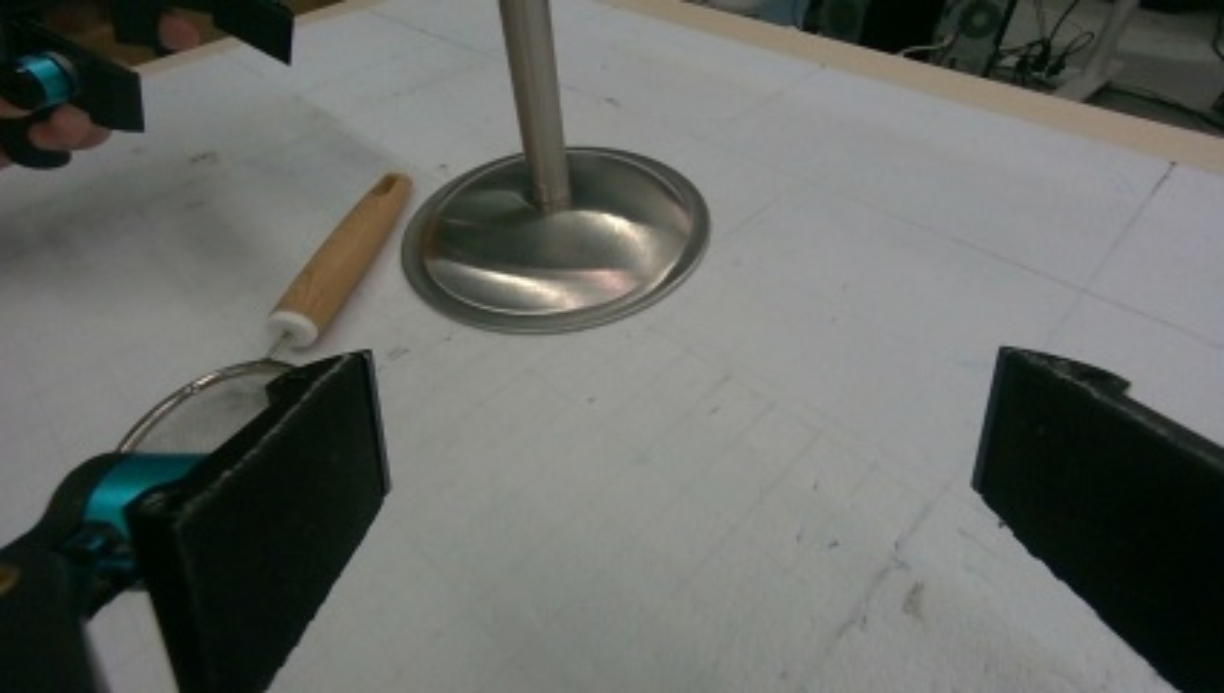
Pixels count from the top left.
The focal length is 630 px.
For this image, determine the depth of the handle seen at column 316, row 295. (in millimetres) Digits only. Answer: 256
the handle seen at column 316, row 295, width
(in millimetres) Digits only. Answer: 20
